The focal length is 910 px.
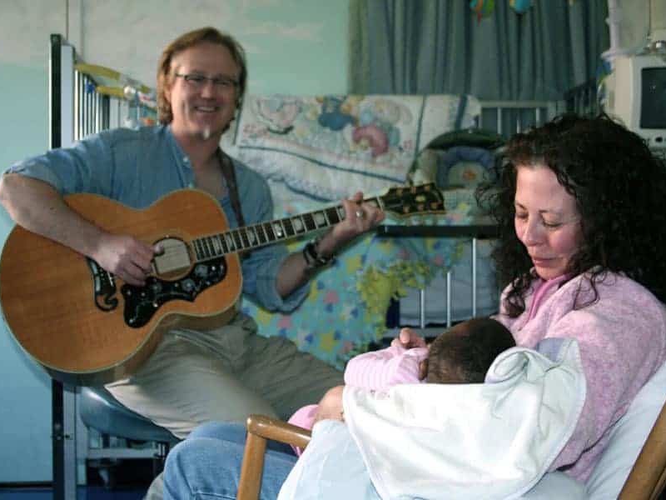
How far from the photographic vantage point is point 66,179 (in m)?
2.23

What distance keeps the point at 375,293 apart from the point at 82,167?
3.58 ft

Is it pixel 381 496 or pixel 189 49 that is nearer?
pixel 381 496

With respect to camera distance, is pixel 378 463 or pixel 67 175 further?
pixel 67 175

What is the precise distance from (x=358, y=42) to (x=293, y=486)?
2686mm

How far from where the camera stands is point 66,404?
264cm

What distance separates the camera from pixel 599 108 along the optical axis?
3.06m

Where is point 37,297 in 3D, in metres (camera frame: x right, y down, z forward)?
(-0.70, 0.11, 2.14)

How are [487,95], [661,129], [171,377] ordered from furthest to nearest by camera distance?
[487,95], [661,129], [171,377]

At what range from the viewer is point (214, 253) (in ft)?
7.52

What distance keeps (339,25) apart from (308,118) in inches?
26.7

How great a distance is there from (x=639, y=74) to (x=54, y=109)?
1.67m

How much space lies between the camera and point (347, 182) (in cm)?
306

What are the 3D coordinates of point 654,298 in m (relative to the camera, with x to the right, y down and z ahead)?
(0.41, 0.06, 1.17)

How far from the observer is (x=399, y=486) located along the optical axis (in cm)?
102

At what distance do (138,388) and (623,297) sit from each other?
1306 millimetres

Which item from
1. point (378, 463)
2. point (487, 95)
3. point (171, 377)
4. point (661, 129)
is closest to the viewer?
point (378, 463)

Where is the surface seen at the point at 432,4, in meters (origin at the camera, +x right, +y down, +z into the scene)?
(0.38, -0.95, 3.53)

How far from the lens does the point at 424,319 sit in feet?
10.1

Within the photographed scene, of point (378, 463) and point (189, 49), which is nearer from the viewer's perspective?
point (378, 463)

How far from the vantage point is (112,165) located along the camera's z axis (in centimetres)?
230

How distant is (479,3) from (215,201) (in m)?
1.36

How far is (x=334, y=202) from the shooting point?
3043 millimetres
